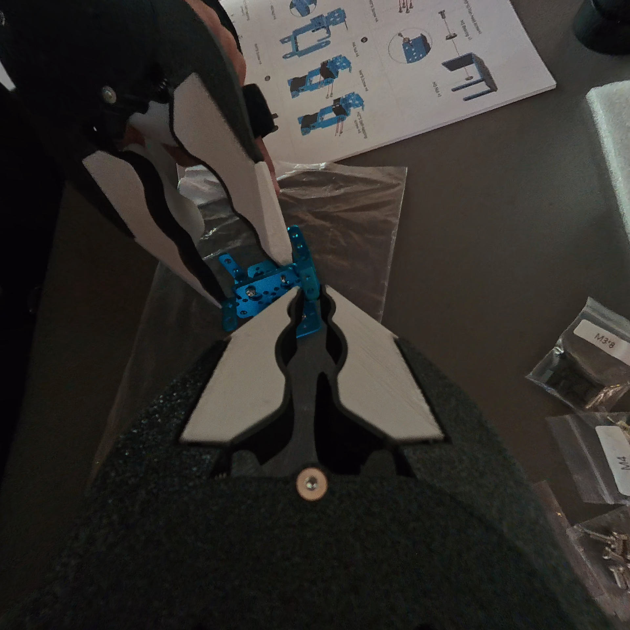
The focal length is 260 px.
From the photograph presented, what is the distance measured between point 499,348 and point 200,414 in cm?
16.6

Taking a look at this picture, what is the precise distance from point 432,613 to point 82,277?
11.41 inches

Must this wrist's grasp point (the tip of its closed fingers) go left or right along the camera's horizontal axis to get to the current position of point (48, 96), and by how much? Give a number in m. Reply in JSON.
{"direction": "left", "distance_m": 0.117}

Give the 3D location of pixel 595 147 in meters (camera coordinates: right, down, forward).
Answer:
(0.181, -0.108, 0.170)

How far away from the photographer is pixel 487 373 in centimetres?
15.6

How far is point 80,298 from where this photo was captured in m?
0.22

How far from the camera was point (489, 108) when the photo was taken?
188 mm

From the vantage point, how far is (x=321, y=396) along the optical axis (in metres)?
0.17

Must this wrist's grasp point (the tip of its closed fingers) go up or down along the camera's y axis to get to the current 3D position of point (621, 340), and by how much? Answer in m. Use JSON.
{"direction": "down", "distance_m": 0.029}

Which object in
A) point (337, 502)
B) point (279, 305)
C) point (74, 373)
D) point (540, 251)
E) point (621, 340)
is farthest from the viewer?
point (74, 373)

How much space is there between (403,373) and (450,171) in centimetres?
17.1

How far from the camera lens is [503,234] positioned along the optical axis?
0.17 metres

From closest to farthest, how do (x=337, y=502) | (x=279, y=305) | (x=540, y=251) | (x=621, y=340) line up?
(x=337, y=502) → (x=279, y=305) → (x=621, y=340) → (x=540, y=251)

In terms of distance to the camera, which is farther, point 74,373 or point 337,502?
point 74,373

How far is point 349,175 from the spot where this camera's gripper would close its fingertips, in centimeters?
10.3

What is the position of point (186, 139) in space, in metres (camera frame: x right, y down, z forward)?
(-0.060, -0.082, 0.123)

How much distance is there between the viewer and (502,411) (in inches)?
5.93

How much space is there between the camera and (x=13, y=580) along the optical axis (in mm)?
179

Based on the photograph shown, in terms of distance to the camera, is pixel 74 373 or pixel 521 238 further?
pixel 74 373

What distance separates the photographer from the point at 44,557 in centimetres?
17.9

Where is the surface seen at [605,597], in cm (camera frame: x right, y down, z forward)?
(13.9, 13.5, 12.7)

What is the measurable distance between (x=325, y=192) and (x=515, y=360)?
167 millimetres

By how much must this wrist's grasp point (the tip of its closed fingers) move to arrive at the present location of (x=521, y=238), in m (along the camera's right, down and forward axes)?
(0.132, -0.033, 0.015)

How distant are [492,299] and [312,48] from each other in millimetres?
251

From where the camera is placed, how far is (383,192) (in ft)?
0.62

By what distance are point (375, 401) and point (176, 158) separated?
18.9 cm

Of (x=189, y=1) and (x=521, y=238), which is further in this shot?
(x=521, y=238)
